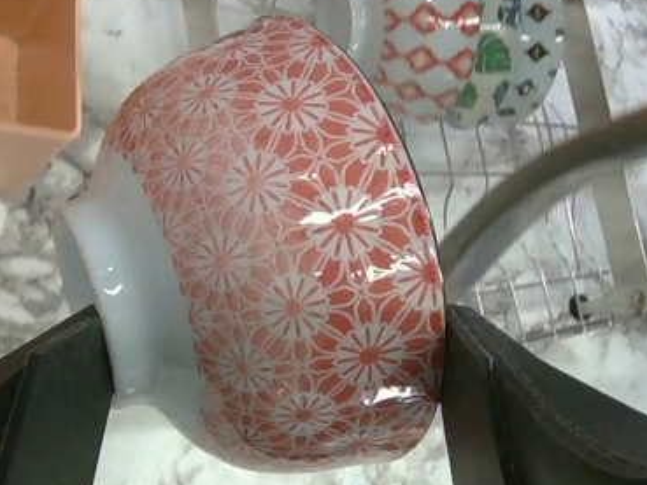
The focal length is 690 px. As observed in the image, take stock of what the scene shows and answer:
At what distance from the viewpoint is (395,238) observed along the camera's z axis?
0.126 meters

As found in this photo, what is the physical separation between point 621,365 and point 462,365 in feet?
1.870

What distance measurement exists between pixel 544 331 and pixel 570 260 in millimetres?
82

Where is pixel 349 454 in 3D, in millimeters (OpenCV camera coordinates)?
(5, 43, 139)

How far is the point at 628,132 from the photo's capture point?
0.154 meters

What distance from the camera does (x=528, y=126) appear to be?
0.615 meters

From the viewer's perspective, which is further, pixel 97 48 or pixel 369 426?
pixel 97 48

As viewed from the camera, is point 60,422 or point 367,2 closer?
point 60,422

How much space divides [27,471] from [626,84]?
0.776 m

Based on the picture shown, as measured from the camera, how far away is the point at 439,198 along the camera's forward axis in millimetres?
521

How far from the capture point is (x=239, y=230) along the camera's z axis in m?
0.125

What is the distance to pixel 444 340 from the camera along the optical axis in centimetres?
13.2

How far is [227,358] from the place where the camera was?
127 mm

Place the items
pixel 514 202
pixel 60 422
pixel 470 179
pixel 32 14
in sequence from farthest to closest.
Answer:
pixel 470 179, pixel 32 14, pixel 514 202, pixel 60 422

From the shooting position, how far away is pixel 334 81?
0.443ft

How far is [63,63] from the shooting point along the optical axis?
278 mm

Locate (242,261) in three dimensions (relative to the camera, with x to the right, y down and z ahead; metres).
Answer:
(-0.015, 0.003, 0.124)

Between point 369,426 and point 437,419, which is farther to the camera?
point 437,419

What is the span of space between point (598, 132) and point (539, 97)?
10.73 inches

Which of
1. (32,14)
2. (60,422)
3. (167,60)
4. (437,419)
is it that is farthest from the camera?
(437,419)

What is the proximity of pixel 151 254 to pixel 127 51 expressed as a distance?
28.4 centimetres

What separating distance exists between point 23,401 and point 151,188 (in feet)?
0.164

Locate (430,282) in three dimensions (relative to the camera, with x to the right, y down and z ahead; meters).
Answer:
(0.020, 0.007, 0.128)
